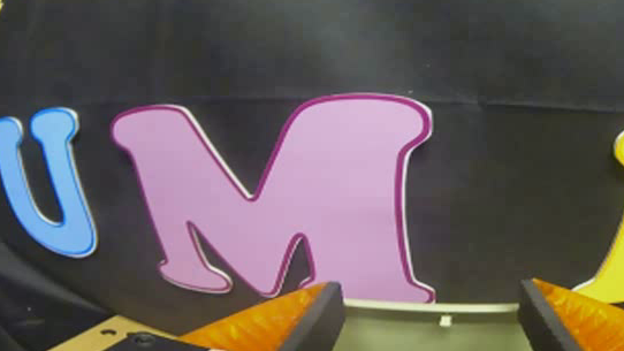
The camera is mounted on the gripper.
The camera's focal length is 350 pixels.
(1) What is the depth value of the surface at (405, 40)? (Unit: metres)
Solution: 0.242
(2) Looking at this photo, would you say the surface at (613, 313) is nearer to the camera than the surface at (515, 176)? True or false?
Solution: True
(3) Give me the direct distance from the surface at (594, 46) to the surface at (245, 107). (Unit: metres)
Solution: 0.303
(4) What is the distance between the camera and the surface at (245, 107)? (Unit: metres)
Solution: 0.297
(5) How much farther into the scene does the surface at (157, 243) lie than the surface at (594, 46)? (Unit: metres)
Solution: 0.208
